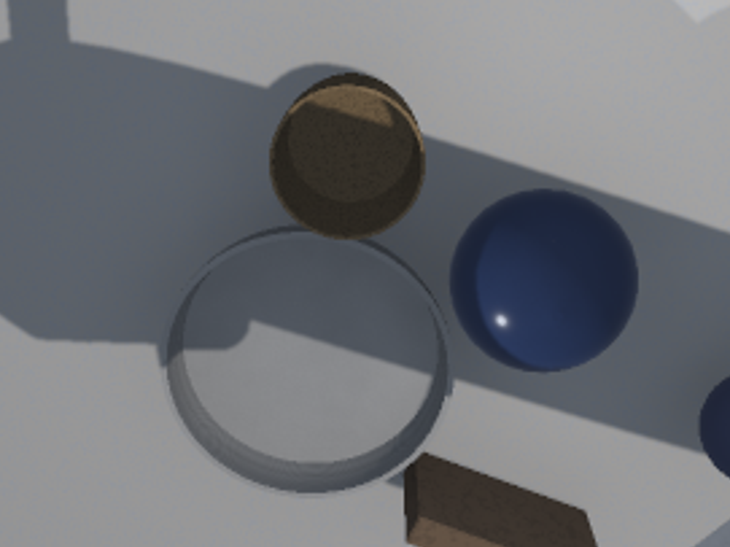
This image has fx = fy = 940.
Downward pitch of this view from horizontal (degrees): 70
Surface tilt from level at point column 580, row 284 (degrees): 23
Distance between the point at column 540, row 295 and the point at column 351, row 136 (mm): 82
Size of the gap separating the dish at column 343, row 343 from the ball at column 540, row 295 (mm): 6
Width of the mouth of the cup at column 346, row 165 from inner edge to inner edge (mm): 43
